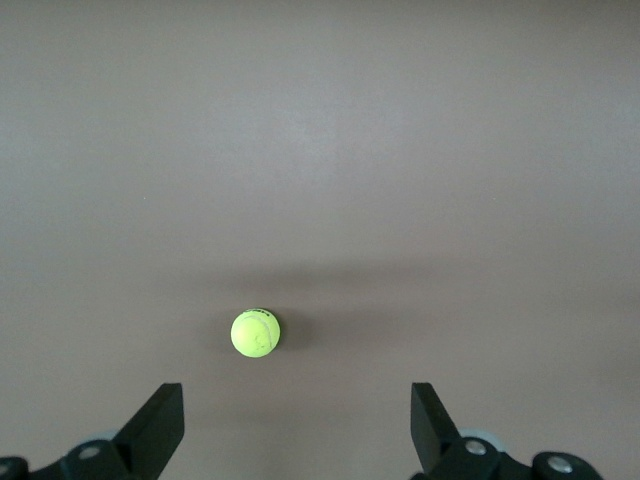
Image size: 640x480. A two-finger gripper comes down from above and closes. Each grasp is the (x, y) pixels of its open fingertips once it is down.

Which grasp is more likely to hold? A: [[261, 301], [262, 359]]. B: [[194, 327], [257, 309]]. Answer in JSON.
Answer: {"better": "A", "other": "slips"}

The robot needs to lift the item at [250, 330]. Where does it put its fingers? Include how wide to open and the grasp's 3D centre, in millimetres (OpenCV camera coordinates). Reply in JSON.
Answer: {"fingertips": [[227, 319], [285, 341]], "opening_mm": 84, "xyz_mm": [-91, 118, 528]}

